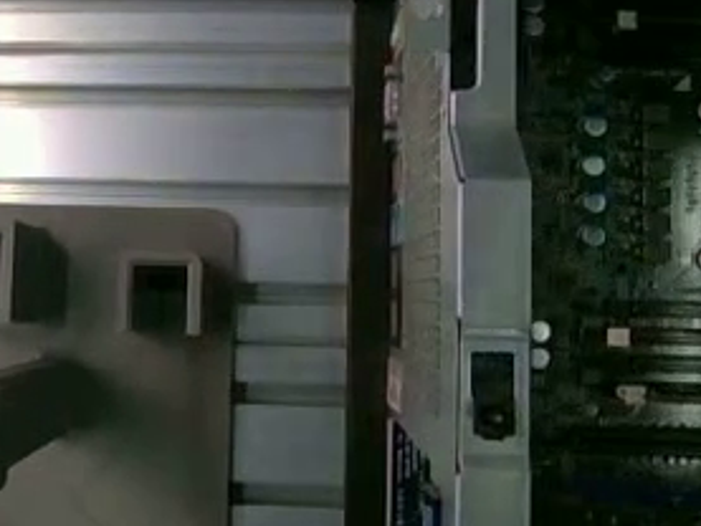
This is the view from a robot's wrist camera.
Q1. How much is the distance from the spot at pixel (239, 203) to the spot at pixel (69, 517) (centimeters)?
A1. 14.0

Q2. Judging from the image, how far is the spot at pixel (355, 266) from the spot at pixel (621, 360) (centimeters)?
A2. 10.2

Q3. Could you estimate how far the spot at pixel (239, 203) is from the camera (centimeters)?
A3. 39.8

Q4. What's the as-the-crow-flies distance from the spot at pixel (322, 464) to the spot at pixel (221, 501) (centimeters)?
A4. 4.2

